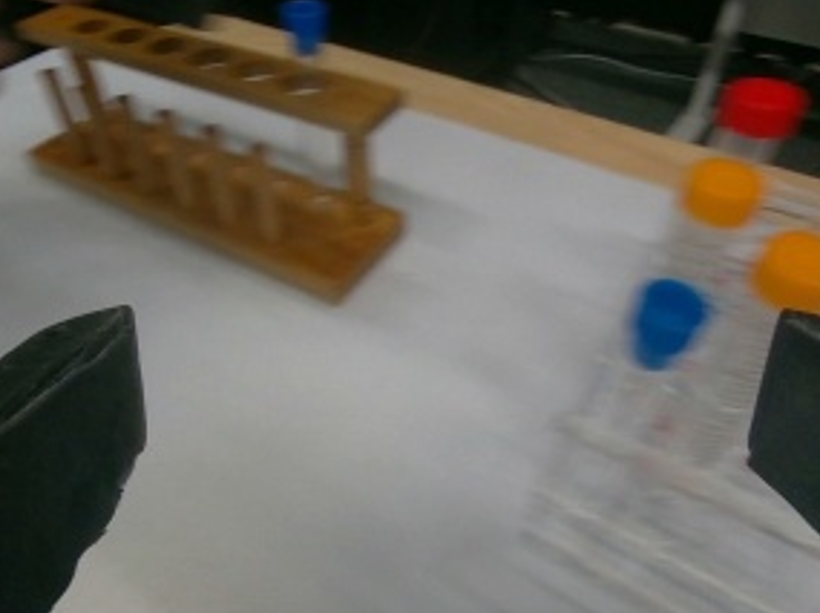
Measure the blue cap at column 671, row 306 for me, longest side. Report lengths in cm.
2.1 centimetres
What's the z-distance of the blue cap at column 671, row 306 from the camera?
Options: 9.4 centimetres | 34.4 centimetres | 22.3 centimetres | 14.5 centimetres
14.5 centimetres
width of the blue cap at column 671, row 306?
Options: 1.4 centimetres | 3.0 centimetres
1.4 centimetres
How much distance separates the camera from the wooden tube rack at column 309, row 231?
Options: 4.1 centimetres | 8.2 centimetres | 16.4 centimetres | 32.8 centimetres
32.8 centimetres
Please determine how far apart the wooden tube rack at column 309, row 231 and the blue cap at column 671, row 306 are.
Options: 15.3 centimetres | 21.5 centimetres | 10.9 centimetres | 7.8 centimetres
21.5 centimetres
